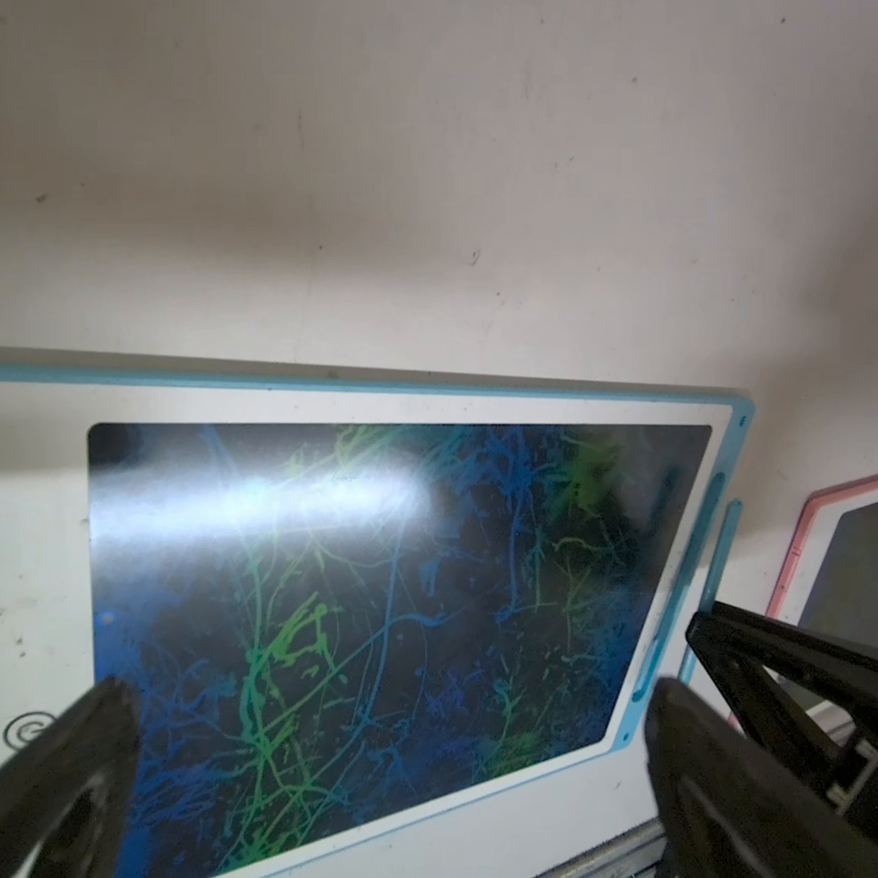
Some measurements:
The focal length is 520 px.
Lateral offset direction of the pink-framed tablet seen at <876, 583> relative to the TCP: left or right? Right
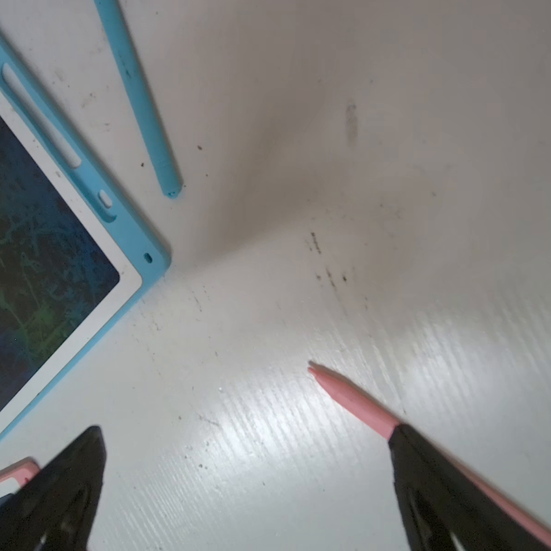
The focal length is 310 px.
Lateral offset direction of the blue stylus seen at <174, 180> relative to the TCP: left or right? Left
